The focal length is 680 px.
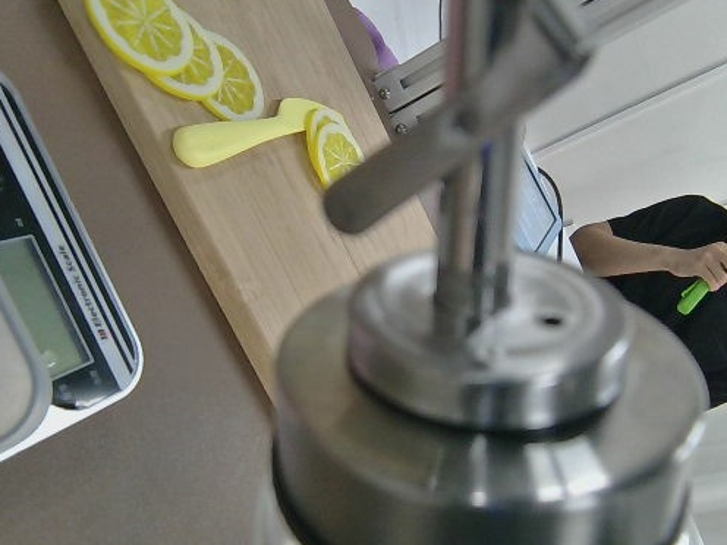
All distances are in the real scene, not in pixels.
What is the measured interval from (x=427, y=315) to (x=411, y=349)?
1.4cm

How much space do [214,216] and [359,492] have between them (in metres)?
0.233

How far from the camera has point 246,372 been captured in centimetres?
35.6

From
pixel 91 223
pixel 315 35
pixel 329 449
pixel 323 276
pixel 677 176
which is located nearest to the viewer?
pixel 329 449

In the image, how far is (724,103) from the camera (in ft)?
7.038

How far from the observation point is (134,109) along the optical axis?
340mm

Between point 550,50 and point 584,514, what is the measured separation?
0.313 ft

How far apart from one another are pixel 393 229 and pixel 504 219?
1.123ft

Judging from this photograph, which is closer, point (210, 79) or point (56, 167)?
point (56, 167)

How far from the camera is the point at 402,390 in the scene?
0.508 feet

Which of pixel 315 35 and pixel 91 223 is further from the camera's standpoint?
pixel 315 35

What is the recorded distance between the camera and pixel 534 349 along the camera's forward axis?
0.156 m

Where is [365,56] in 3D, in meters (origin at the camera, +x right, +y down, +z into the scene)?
(0.002, -0.182, 0.577)

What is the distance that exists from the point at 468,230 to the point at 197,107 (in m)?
0.255

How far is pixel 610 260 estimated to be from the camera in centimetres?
143.8

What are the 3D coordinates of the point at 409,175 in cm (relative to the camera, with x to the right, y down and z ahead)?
(1.0, -2.2, 15.3)

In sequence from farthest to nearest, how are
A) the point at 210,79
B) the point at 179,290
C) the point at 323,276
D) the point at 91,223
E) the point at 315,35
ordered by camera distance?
the point at 315,35, the point at 323,276, the point at 210,79, the point at 179,290, the point at 91,223

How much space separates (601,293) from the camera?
0.180m

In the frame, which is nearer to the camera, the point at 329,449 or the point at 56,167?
the point at 329,449

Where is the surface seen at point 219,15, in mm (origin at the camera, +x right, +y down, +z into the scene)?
(-87, -155, 417)

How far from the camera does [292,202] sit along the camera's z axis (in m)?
0.411

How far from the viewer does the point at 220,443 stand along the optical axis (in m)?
0.327

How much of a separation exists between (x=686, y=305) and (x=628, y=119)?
3.696ft
